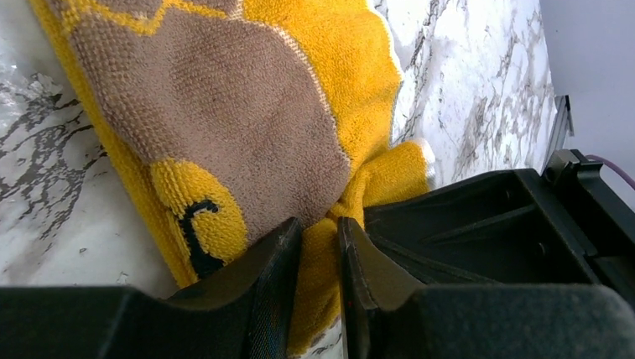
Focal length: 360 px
<question>distance from camera to the mustard-yellow towel at [311, 41]?</question>
<answer>14.5 centimetres</answer>
<question>Pick the nearer of pixel [557, 97] and pixel [440, 77].</question>
<answer>pixel [440, 77]</answer>
<question>I'm checking: pixel [216, 192] further than 7 centimetres from the camera?</question>
<answer>yes</answer>
<question>I want to know how far pixel [504, 25] is from the camera.</question>
<answer>38.8 centimetres</answer>
<question>Give me the difference in range between pixel [543, 61] and pixel [200, 223], the first being farther.</question>
<answer>42.4 centimetres</answer>
<question>What depth does the camera see pixel [35, 284] at?</question>
<answer>9.5 centimetres</answer>
<question>Please compute the straight-line distance between pixel [440, 77] and pixel [557, 97].</question>
<answer>49.7 centimetres</answer>
<question>Let me check the distance from the mustard-yellow towel at [311, 41] to pixel [35, 284].</question>
<answer>11.8 centimetres</answer>
